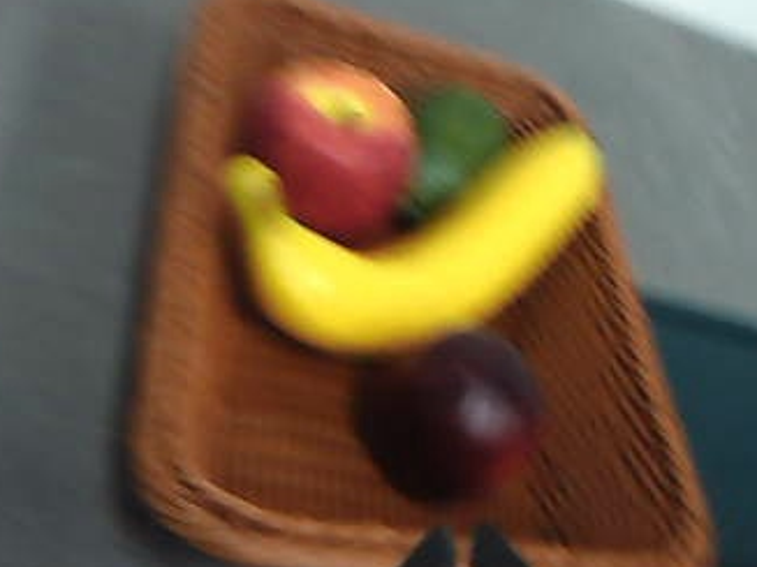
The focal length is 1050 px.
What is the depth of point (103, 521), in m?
0.337
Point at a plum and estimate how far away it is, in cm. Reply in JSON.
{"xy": [447, 415], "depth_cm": 35.4}
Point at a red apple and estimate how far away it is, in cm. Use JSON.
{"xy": [334, 142], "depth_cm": 39.6}
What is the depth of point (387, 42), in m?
0.485
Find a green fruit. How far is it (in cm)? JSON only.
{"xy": [459, 130], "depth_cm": 46.0}
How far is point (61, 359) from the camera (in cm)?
37.1
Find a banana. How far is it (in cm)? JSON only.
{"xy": [413, 264], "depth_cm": 40.5}
